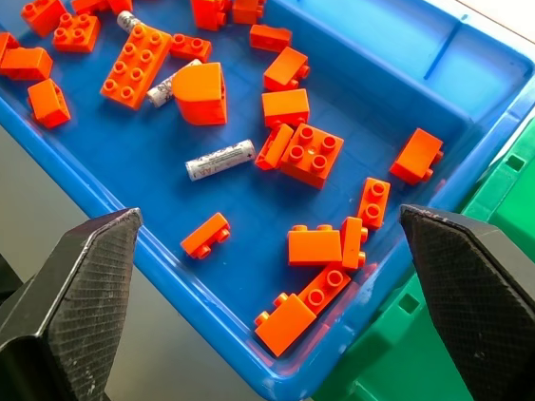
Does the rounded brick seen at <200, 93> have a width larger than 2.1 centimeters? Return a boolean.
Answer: true
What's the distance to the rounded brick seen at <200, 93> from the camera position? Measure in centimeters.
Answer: Around 24.3 centimeters.
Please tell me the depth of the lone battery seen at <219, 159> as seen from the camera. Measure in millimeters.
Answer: It's 245 millimeters away.
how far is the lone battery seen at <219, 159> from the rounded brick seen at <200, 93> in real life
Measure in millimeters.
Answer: About 44 millimeters, straight-line.
